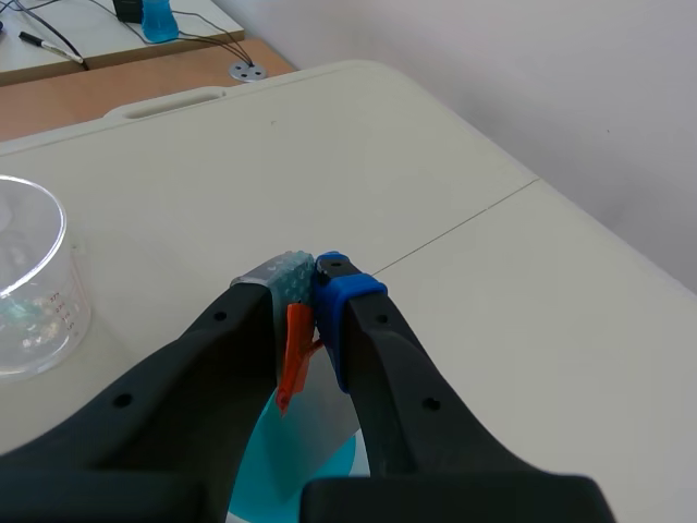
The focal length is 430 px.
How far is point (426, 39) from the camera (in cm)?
63.4
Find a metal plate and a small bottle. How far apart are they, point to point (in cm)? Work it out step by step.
Metal plate: at (241, 71), depth: about 85.7 cm
Small bottle: at (160, 27), depth: about 84.1 cm
Gap across the image: about 17.9 cm
Depth gap = 85.7 - 84.1 = 1.6 cm
Total distance = sqrt(gap across the image^2 + depth gap^2) = sqrt(17.9^2 + 1.6^2) = 18.0 cm
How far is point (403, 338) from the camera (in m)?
0.08
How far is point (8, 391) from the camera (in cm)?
23.9
